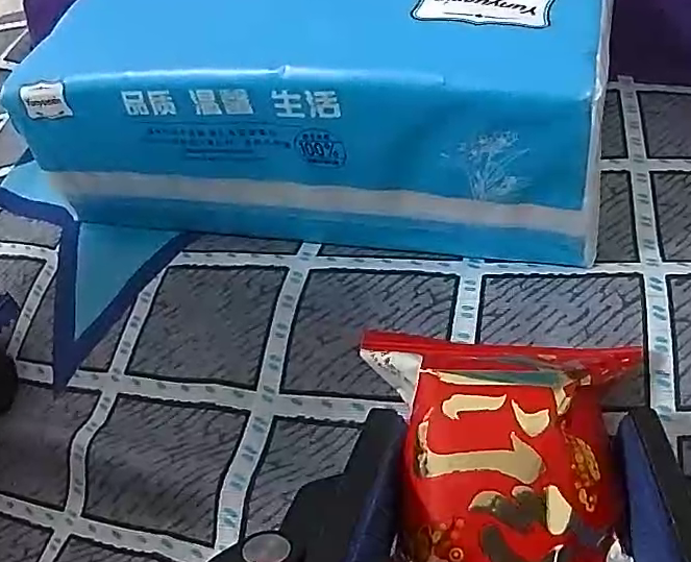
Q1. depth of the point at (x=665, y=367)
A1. 11.9 centimetres

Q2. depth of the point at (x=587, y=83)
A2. 10.1 centimetres

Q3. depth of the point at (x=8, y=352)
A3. 16.5 centimetres

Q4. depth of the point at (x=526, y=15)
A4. 11.3 centimetres

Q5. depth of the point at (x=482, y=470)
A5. 9.6 centimetres

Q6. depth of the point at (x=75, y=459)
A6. 13.7 centimetres

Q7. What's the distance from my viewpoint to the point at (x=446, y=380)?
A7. 10.6 centimetres

